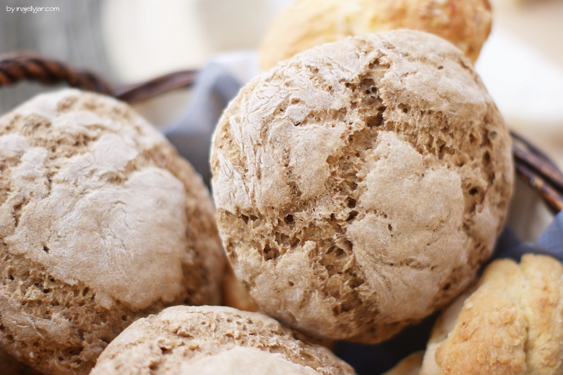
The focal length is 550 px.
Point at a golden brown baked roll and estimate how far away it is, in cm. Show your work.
Pixel: (362, 183)
Opposite edges: (267, 312), (459, 50)
Size in pixels = √((459 - 267)² + (312 - 50)²) = 325 px
True size ≈ 9.5 cm
Distance from the camera = focal length × true size / size in pixels = 550 × 9.5 / 325 = 16.1 cm
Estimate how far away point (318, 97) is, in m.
0.16
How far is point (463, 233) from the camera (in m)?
0.17
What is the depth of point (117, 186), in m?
0.18
